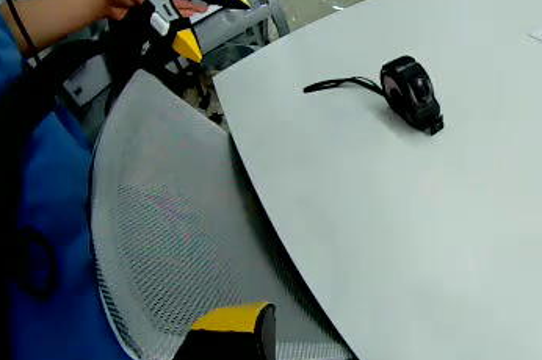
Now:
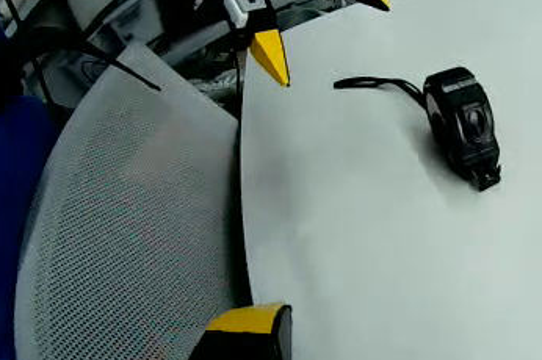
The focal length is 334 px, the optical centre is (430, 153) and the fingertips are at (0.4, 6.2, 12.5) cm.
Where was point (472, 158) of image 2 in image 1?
[423, 112]
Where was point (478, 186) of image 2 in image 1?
[429, 132]
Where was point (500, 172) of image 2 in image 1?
[443, 120]
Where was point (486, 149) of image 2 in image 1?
[430, 105]
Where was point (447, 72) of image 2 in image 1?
[396, 60]
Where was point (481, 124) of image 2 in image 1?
[426, 89]
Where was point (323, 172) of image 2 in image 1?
[313, 147]
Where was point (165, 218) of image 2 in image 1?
[196, 193]
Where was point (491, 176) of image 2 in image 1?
[437, 123]
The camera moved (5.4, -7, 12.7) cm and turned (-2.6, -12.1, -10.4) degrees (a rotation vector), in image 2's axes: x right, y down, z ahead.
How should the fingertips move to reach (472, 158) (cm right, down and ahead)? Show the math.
Same point in image 1: (423, 112)
Lens distortion: small
With the camera's turn undone = (423, 112) rotated by (2.6, 12.1, 10.4) degrees = (503, 101)
Shift in y = 101 - 158 = -57 px
Pixels from centre = 101 - 153 = -52 px
Depth = (focal length · move down - pixels from centre · move ahead) / shift = (334 · (-7) - (-52) · 12.7) / (-57) = (-2338 - (-660.4)) / (-57) = -1677.6 / (-57) = 29.4 cm
Right of the camera = (x - centre x) · depth / focal length = (472 - 430) · 29.4 / 334 = 3.7 cm
Down from the camera = (y - centre y) · depth / focal length = (158 - 153) · 29.4 / 334 = 0.4 cm
Offset = (right, down, depth) - fingertips = (3.7, 0.4, 29.4) - (0.4, 6.2, 12.5) = (3.3, -5.8, 16.9) cm
Is that point where the fingertips would close? no
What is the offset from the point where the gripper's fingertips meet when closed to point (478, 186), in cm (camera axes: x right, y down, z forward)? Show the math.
Same point in image 1: (429, 132)
Lens distortion: small
With the camera's turn undone = (429, 132) rotated by (2.6, 12.1, 10.4) degrees = (506, 123)
Shift in y = 123 - 186 = -63 px
Pixels from centre = 123 - 153 = -30 px
Depth = (focal length · move down - pixels from centre · move ahead) / shift = (334 · (-7) - (-30) · 12.7) / (-63) = (-2338 - (-381)) / (-63) = -1957 / (-63) = 31.1 cm
Right of the camera = (x - centre x) · depth / focal length = (478 - 430) · 31.1 / 334 = 4.5 cm
Down from the camera = (y - centre y) · depth / focal length = (186 - 153) · 31.1 / 334 = 3.1 cm
Offset = (right, down, depth) - fingertips = (4.5, 3.1, 31.1) - (0.4, 6.2, 12.5) = (4.1, -3.1, 18.6) cm
Is that point where the fingertips would close? no
